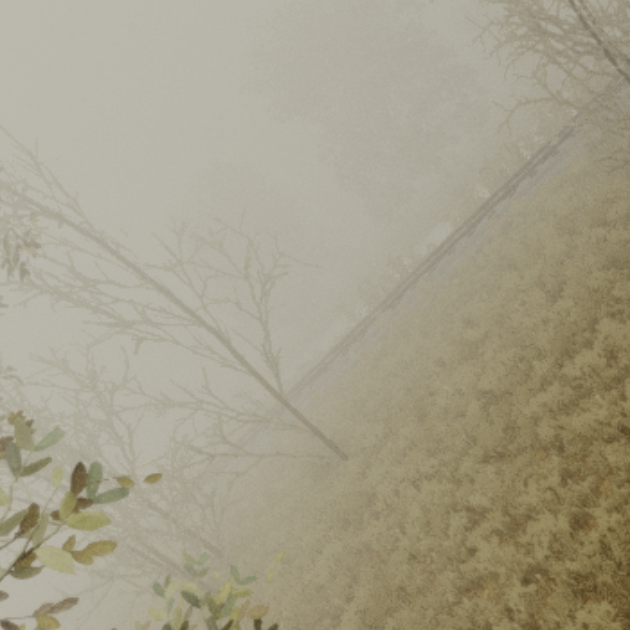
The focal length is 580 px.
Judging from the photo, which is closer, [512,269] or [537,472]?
[537,472]

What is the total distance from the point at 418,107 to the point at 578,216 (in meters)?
29.2

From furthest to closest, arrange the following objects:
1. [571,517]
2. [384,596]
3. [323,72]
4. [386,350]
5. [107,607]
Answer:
[323,72] > [107,607] > [386,350] > [384,596] > [571,517]

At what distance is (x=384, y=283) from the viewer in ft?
87.7

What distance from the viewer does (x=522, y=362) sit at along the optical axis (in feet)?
34.1

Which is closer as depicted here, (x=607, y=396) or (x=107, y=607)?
(x=607, y=396)

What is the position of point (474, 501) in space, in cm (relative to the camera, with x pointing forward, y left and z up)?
(822, -238, -275)

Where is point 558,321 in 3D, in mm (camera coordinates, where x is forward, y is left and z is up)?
(10098, -4525, -121)

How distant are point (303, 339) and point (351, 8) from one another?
75.4 ft

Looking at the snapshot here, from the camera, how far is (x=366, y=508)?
1123cm

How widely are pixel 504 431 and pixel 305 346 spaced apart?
34194 millimetres

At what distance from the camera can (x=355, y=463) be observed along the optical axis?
41.9 ft

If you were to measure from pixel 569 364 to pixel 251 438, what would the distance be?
19581 mm

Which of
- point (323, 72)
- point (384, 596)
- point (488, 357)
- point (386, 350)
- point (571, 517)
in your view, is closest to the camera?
point (571, 517)

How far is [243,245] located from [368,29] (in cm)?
2172

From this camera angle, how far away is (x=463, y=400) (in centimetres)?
1084

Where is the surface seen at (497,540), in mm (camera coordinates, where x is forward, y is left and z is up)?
(6867, -2283, -2805)

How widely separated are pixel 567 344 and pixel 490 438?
2006 millimetres

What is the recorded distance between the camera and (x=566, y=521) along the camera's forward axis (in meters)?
5.99

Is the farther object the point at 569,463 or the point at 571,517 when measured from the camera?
the point at 569,463
